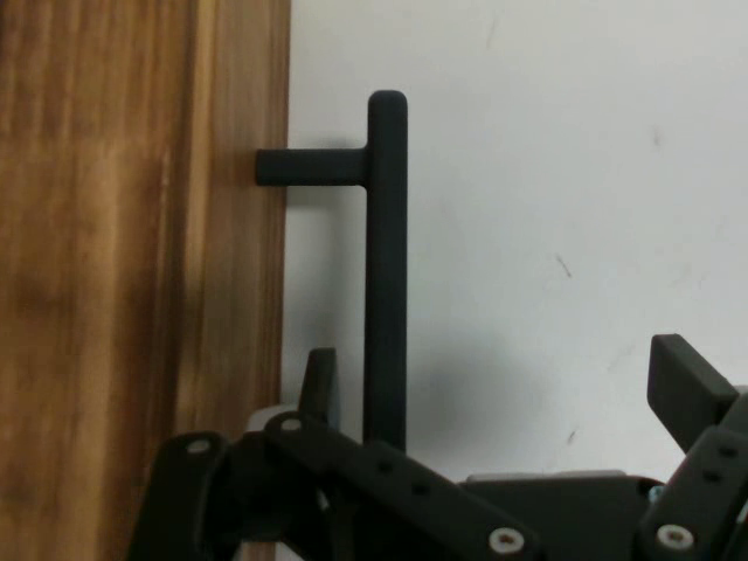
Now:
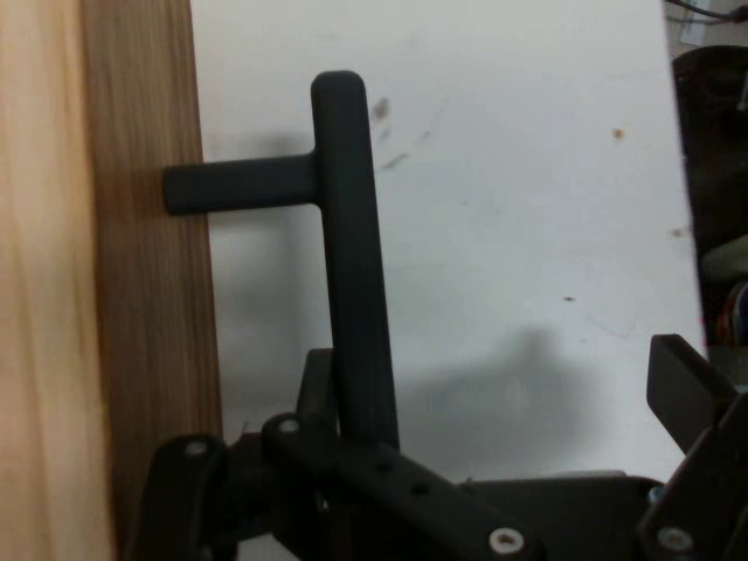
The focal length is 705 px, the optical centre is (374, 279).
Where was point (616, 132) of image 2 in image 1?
out of view
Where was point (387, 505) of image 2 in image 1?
on the gripper
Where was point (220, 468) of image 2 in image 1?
on the gripper
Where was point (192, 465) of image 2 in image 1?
on the gripper
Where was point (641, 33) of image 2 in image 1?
out of view
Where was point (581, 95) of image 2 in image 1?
out of view
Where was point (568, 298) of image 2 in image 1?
out of view
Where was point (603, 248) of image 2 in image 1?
out of view
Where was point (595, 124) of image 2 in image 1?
out of view
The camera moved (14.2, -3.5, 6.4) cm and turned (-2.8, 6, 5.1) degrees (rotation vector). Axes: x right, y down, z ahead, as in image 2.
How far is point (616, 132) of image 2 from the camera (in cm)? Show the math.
In image 1: out of view, so can't triangulate
Depth by eye ≈ 24.4 cm
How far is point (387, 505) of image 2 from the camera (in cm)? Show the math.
In image 1: it moves with the camera, so can't triangulate
Depth by eye ≈ 10.7 cm
